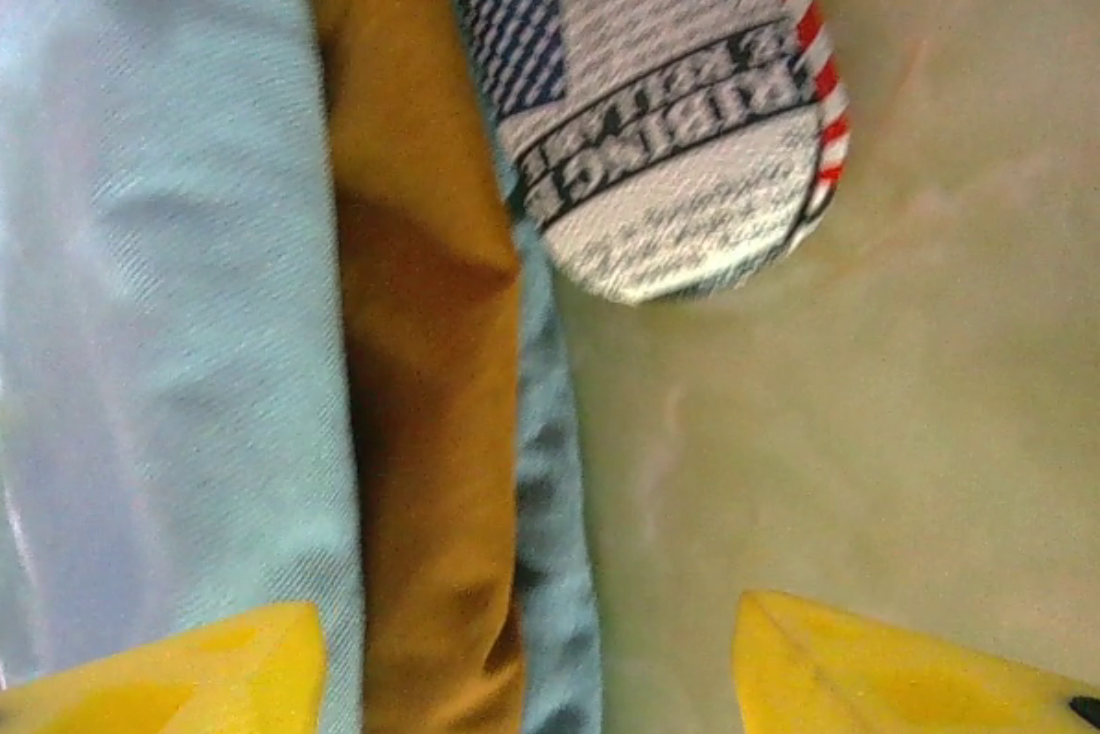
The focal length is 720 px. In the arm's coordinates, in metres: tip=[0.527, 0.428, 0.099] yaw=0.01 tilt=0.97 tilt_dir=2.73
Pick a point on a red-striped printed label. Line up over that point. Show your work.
Red-striped printed label: pixel (658, 109)
Going straight down, the gripper lands at: (834, 510)
Error right in the picture ≈ -0.013 m
Error up in the picture ≈ 0.073 m
Picture right, in the arm's axes = (cos(yaw), sin(yaw)) = (cos(0.01), sin(0.01)) = (1.000, 0.010)
Picture up, in the arm's axes = (-sin(yaw), cos(yaw)) = (-0.010, 1.000)
Move = error right × picture right + error up × picture up = -0.013 × (1.000, 0.010) + 0.073 × (-0.010, 1.000) = (-0.014, 0.073) m
Goal = tip + move = (0.527, 0.428) + (-0.014, 0.073) = (0.513, 0.501) m
Length of the move = √((-0.014)² + 0.073²) = 0.074 m
Lined up already (within 0.02 m)? 0.074 ≥ 0.02, so no
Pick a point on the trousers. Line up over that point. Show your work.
Trousers: pixel (142, 275)
Going straight down, the gripper lands at: (834, 510)
Error right in the picture ≈ -0.073 m
Error up in the picture ≈ 0.048 m
Picture right, in the arm's axes = (cos(yaw), sin(yaw)) = (cos(0.01), sin(0.01)) = (1.000, 0.010)
Picture up, in the arm's axes = (-sin(yaw), cos(yaw)) = (-0.010, 1.000)
Move = error right × picture right + error up × picture up = -0.073 × (1.000, 0.010) + 0.048 × (-0.010, 1.000) = (-0.073, 0.047) m
Goal = tip + move = (0.527, 0.428) + (-0.073, 0.047) = (0.454, 0.475) m
Length of the move = √((-0.073)² + 0.047²) = 0.087 m
Lined up already (within 0.02 m)? 0.087 ≥ 0.02, so no
